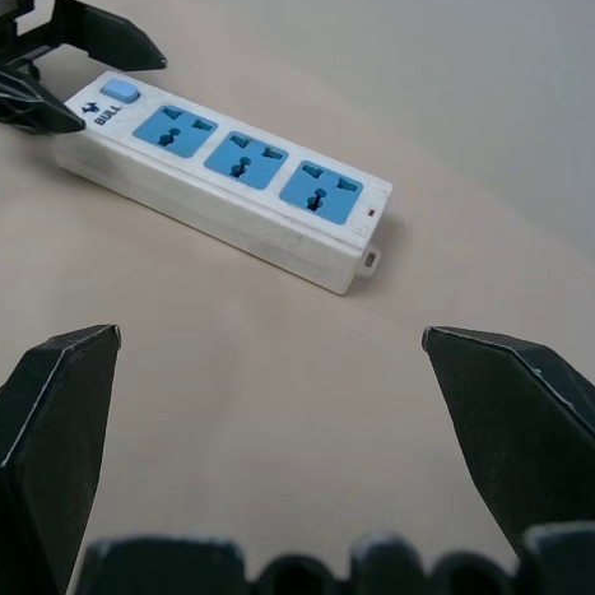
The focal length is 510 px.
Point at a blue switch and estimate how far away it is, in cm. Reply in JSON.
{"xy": [121, 91], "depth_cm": 26.8}
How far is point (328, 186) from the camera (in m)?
0.252
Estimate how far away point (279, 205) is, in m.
0.239
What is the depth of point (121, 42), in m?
0.295
